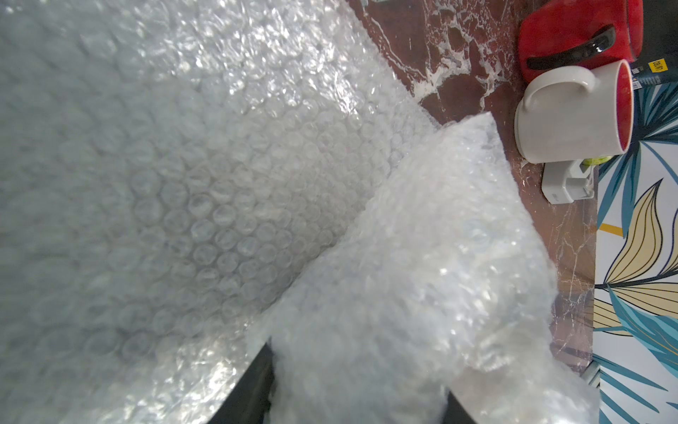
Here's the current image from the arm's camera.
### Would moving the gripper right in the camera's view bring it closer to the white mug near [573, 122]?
Yes

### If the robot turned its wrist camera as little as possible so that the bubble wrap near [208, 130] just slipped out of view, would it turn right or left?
Right

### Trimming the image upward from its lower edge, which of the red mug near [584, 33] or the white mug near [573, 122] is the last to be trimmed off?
The red mug

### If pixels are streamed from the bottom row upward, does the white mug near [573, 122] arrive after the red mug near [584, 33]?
No

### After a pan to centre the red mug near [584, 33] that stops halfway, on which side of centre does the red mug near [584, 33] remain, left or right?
Right

